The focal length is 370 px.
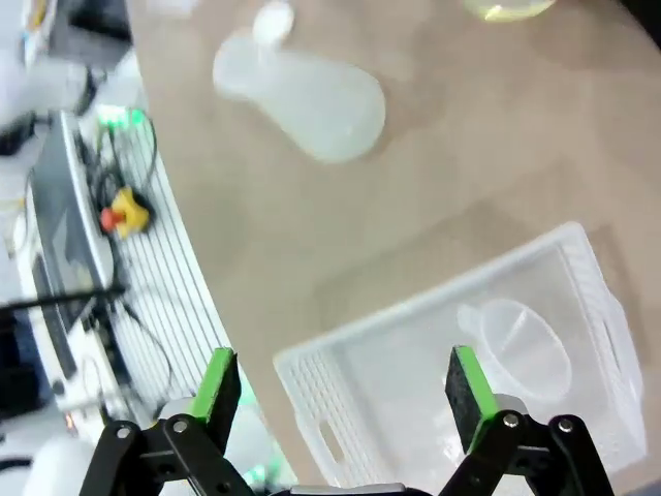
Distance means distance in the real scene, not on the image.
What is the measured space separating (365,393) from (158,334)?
0.56 meters

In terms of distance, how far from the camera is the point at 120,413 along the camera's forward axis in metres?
0.80

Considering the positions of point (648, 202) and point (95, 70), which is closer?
point (648, 202)

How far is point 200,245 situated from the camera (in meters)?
0.48

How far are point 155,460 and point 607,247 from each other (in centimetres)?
35.1

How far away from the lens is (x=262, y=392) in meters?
0.46

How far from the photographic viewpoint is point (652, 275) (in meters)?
0.25

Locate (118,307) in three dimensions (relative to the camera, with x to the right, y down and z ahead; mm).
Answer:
(-531, 134, 818)

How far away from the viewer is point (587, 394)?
0.924ft

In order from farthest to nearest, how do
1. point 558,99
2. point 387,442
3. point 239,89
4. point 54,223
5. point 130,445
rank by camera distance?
point 54,223, point 387,442, point 558,99, point 239,89, point 130,445

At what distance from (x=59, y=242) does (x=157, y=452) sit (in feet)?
3.62

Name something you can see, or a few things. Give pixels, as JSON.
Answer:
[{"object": "clear funnel", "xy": [516, 336]}]

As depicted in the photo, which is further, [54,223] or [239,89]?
[54,223]

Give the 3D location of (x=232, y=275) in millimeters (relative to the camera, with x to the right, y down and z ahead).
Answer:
(-126, 28, 462)

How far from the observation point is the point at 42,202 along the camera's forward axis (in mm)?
955

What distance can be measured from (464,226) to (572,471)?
0.926 ft

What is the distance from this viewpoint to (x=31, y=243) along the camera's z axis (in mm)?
1031

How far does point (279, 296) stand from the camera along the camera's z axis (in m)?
0.43
